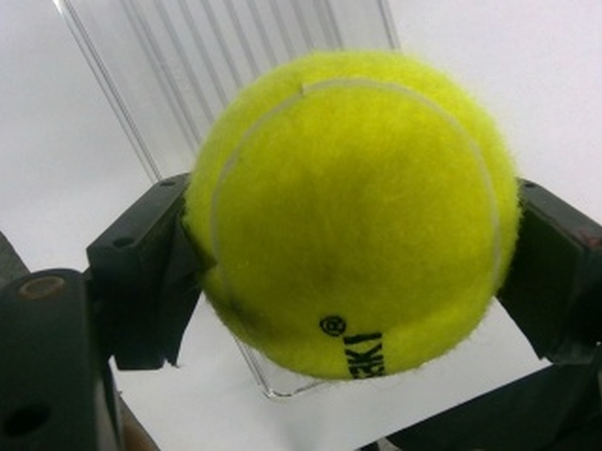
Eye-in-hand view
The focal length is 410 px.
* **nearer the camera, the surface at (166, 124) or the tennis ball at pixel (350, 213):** tennis ball at pixel (350, 213)
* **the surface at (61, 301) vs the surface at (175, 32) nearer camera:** surface at (61, 301)
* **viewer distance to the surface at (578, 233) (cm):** 7.6
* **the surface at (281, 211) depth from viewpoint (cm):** 7.7
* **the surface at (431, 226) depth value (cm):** 7.6
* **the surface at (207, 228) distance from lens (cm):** 8.5
